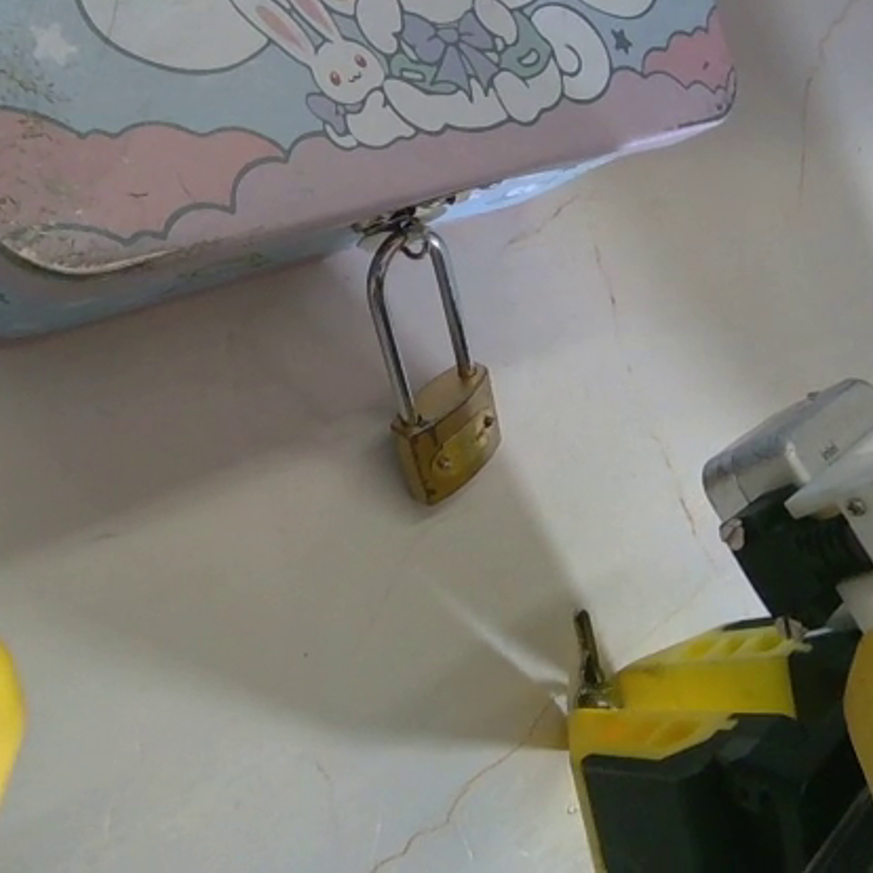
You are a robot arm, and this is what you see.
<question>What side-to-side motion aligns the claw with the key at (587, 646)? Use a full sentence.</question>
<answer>Laterally, the key at (587, 646) lies away from the gripper tips by 1.9 in to the right.</answer>
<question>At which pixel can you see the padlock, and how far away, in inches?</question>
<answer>(443, 431), 8.1 in</answer>
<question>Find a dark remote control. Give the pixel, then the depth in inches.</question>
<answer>I can't tell, because I don't see any dark remote control.</answer>
